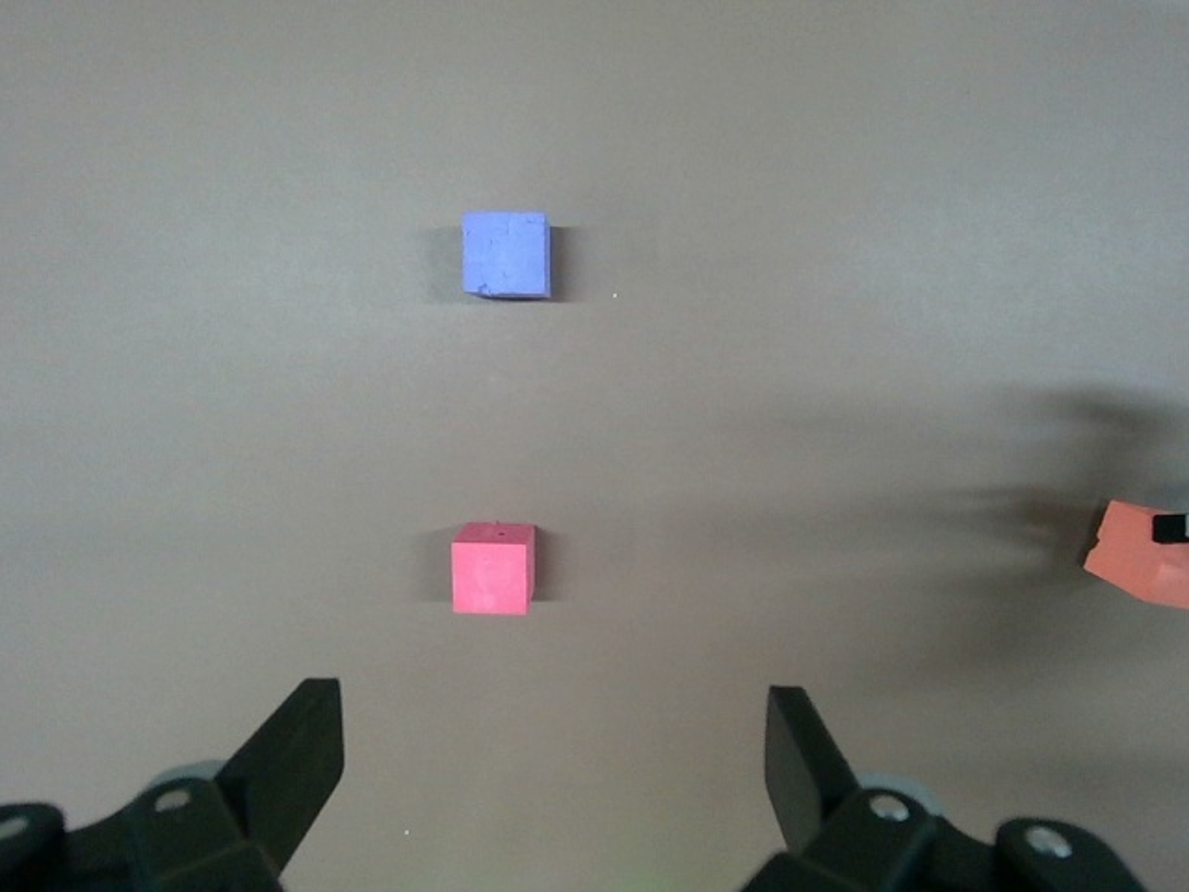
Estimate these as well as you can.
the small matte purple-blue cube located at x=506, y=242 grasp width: 6.3cm
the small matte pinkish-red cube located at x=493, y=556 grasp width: 6.5cm
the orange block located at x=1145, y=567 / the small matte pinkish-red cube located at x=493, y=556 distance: 51.3cm
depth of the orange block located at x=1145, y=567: 56.1cm
